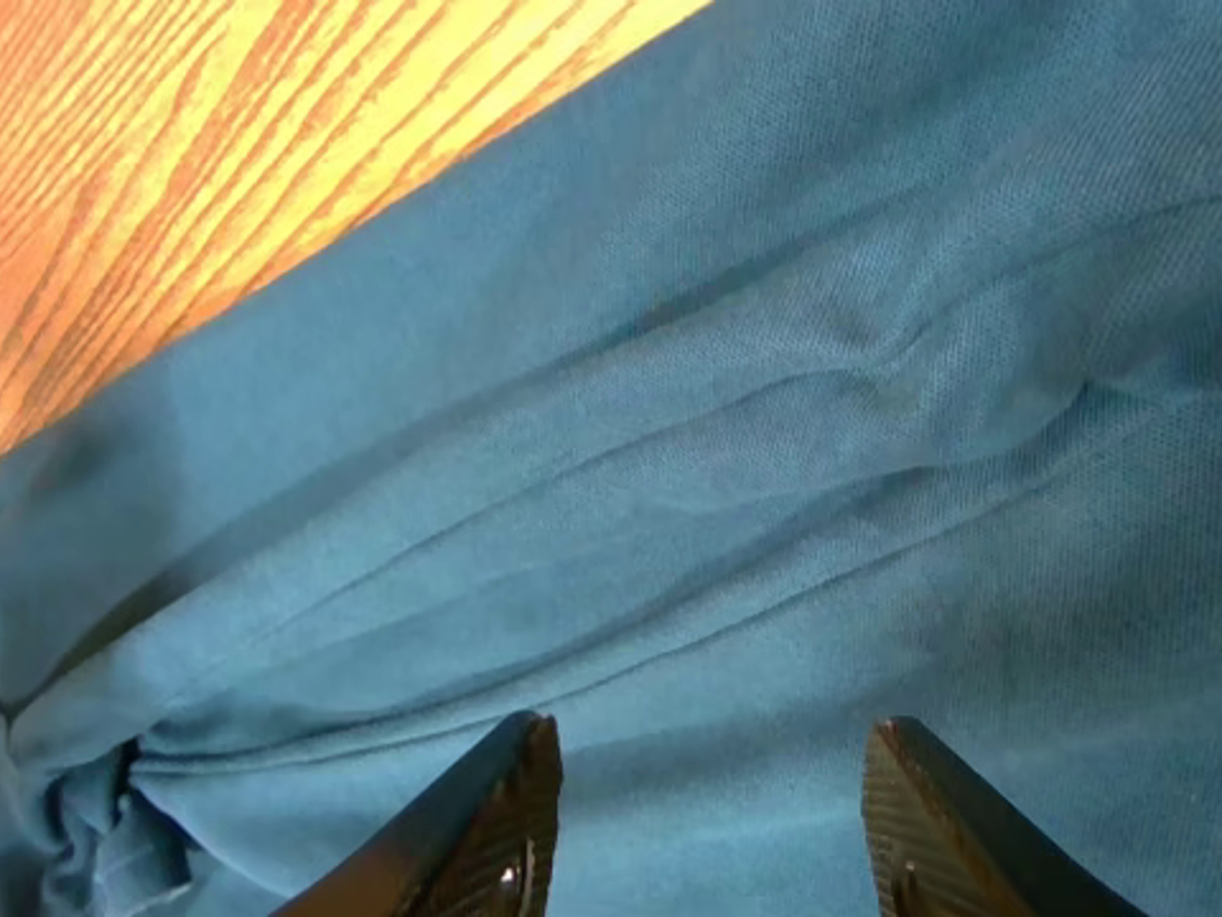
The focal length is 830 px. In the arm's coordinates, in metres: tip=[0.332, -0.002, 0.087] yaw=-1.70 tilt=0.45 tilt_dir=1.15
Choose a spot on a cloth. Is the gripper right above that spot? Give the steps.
Cloth: pixel (927, 378)
Going straight down, the gripper lands at: (881, 518)
Gap right in the image ≈ 0.008 m
Gap up in the image ≈ 0.030 m
Image right, in the arm's axes = (cos(yaw), sin(yaw)) = (cos(-1.70), sin(-1.70)) = (-0.129, -0.992)
Image up, in the arm's axes = (-sin(yaw), cos(yaw)) = (0.992, -0.129)
Move = gap right × image right + gap up × image up = 0.008 × (-0.129, -0.992) + 0.030 × (0.992, -0.129) = (0.029, -0.012) m
Goal = tip + move = (0.332, -0.002) + (0.029, -0.012) = (0.361, -0.014) m
Length of the move = √(0.029² + (-0.012)²) = 0.031 m
Lined up (within 0.02 m)? 0.031 ≥ 0.02, so no
